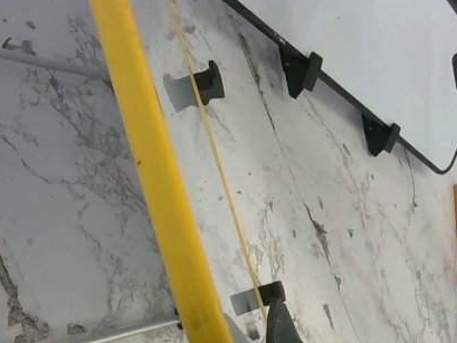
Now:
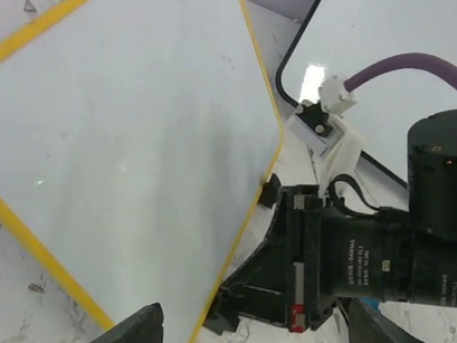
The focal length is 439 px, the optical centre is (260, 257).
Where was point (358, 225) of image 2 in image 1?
moved
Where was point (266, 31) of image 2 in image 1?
out of view
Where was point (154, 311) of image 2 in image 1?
on the gripper
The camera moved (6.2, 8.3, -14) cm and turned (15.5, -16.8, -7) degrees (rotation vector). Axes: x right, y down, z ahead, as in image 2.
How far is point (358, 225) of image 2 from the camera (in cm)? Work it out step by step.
Match in image 1: it moved, so can't triangulate
Depth by eye ≈ 28.4 cm
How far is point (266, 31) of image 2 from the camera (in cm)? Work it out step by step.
Match in image 1: out of view, so can't triangulate
Depth by eye ≈ 59.0 cm
